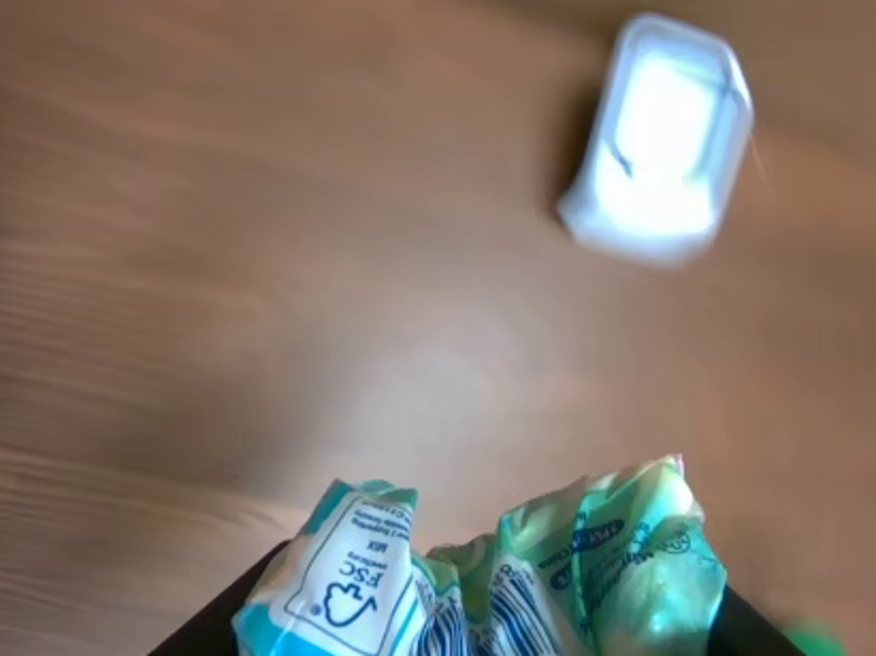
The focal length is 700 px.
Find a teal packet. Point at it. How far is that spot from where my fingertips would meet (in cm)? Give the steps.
Where the fingertips would meet: at (473, 581), depth ≈ 9.5 cm
Teal packet: at (546, 620), depth ≈ 8.2 cm
Ahead = object depth − fingertip depth = 8.2 − 9.5 = -1.3 cm
Right of the fingertips ≈ 0.9 cm
Down from the fingertips ≈ 0.0 cm
Distance = √(ahead² + right² + down²) = √((-1.3)² + 0.9² + 0.0²) = 1.6 cm
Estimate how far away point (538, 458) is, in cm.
47.3
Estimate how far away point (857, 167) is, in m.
0.57
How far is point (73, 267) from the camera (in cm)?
40.3
